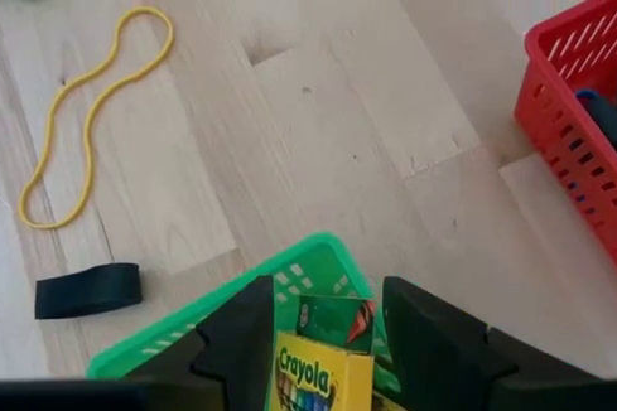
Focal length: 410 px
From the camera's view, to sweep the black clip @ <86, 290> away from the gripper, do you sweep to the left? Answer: yes
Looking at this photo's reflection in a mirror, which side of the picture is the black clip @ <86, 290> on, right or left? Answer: right
